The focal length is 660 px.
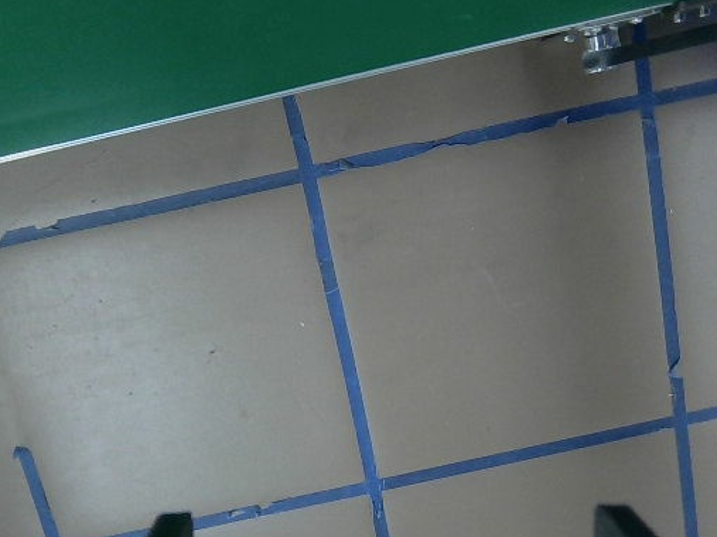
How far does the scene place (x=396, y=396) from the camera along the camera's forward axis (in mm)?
484

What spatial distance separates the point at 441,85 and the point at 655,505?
1.184 ft

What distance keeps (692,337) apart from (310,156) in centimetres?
31.0

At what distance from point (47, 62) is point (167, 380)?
0.742 ft

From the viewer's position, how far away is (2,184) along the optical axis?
43.9 centimetres

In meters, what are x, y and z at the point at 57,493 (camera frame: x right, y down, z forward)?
(-0.224, 0.168, 0.480)

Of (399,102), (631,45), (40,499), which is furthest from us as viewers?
(40,499)

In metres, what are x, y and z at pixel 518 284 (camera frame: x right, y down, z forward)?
(0.115, 0.012, 0.476)

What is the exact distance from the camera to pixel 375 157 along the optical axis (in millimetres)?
454

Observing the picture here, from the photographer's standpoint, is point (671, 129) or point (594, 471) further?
point (594, 471)

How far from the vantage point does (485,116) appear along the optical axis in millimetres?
454

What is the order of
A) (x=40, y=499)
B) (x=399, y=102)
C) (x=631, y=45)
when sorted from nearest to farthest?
(x=631, y=45) → (x=399, y=102) → (x=40, y=499)

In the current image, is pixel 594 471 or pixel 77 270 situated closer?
pixel 77 270

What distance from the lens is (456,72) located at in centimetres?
44.7

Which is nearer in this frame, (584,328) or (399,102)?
(399,102)

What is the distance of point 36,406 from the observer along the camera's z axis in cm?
46.7

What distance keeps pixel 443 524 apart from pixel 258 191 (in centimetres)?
29.0

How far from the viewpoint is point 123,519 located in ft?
1.596

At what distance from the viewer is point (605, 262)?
1.566ft

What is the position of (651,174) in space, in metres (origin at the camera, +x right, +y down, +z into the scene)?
(0.205, -0.066, 0.468)

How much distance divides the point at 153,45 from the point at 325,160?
136 millimetres

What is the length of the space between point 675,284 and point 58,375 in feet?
1.477

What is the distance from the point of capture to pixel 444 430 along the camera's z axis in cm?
49.1
